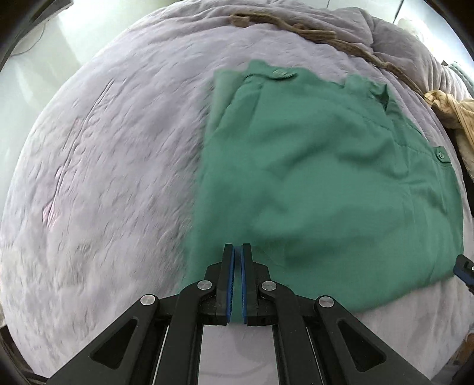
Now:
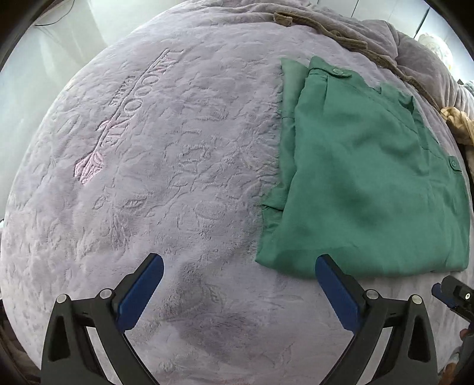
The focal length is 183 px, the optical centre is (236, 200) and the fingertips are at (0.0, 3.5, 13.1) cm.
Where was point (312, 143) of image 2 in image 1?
[226, 176]
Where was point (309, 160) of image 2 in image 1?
[220, 198]
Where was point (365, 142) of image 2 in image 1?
[310, 157]
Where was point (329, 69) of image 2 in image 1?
[268, 72]
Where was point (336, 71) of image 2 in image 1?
[277, 73]
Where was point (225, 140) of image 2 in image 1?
[146, 183]
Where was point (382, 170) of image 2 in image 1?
[336, 186]
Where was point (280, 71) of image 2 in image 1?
[213, 87]
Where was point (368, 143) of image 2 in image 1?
[316, 156]
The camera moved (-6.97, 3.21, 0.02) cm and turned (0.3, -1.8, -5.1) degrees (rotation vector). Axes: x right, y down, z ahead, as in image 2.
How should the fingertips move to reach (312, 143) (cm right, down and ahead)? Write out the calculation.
In image 1: (226, 176)
Lens distortion: too large to triangulate
Depth ≈ 15.6 cm
Right of the camera ≈ 7.1 cm
Down from the camera ≈ -5.4 cm
From the fingertips = (right, down, depth) - fingertips = (7.1, -5.4, 15.6) - (0.0, 3.5, 13.1) = (7.1, -8.9, 2.5) cm
Between the fingers? no
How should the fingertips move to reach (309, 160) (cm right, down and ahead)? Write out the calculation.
In image 1: (220, 198)
Lens distortion: small
Without the rotation = (220, 198) rotated by (-0.3, 1.8, 5.1) degrees = (226, 198)
Shift in x = 226 - 309 = -83 px
Pixels from centre = 226 - 236 = -10 px
Depth = (focal length · move right - pixels from centre · move ahead) / shift = (183 · (-6.97) - (-10) · 0.02) / (-83) = (-1275.51 - (-0.2)) / (-83) = -1275.31 / (-83) = 15.4 cm
Right of the camera ≈ 6.6 cm
Down from the camera ≈ -3.6 cm
From the fingertips = (right, down, depth) - fingertips = (6.6, -3.6, 15.4) - (0.0, 3.5, 13.1) = (6.6, -7.1, 2.3) cm
Between the fingers? no
